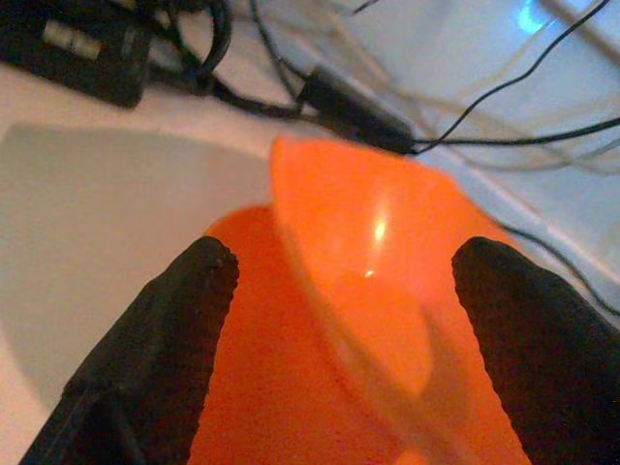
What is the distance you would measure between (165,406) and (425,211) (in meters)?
0.205

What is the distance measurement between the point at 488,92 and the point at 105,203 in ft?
1.328

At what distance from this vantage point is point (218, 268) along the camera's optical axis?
8.7cm

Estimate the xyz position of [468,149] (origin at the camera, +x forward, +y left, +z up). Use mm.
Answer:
(464, -188, 108)

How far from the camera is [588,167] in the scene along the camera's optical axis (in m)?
0.435

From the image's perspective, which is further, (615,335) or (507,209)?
(507,209)

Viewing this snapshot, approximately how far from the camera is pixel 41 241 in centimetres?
14.8

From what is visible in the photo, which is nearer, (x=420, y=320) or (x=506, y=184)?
(x=420, y=320)

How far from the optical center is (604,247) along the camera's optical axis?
0.479m

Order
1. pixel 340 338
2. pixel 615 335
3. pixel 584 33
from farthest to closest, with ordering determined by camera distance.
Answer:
pixel 584 33
pixel 340 338
pixel 615 335

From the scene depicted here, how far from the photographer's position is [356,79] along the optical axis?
449 millimetres

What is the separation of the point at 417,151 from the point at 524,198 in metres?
0.150

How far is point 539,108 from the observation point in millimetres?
416

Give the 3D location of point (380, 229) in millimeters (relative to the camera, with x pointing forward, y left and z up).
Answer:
(225, -39, 6)

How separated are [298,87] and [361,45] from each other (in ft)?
0.298

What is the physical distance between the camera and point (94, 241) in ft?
0.526

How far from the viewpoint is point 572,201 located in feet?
1.513

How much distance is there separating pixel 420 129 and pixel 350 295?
31.4cm

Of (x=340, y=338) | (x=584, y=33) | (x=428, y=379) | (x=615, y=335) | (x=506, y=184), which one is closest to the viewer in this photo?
(x=615, y=335)

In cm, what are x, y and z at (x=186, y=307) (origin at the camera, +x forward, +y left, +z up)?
(7.1, 2.3, -1.2)

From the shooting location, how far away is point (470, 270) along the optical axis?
96mm

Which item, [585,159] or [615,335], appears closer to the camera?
[615,335]

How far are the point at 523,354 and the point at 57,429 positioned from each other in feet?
0.256
